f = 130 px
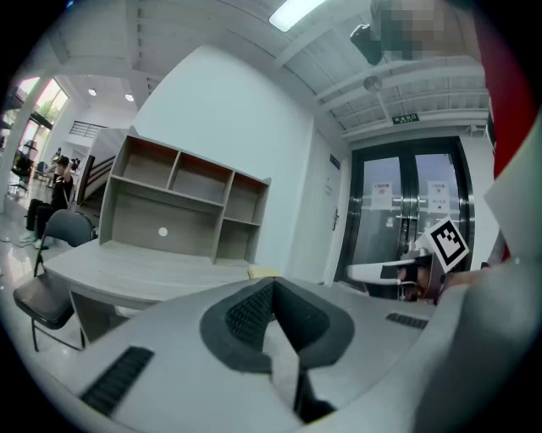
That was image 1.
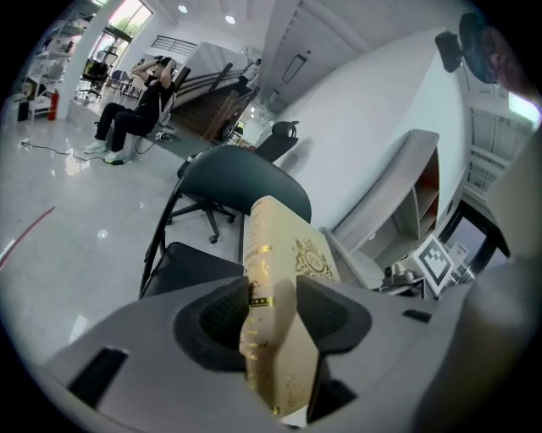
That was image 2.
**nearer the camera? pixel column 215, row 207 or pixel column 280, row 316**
pixel column 280, row 316

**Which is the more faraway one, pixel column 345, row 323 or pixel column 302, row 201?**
pixel column 302, row 201

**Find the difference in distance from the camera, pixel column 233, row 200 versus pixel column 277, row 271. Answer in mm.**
244 millimetres

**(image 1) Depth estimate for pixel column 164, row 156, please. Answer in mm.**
519 millimetres

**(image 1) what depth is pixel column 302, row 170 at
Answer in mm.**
1165 millimetres

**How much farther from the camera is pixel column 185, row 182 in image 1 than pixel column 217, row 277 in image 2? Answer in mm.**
207 millimetres

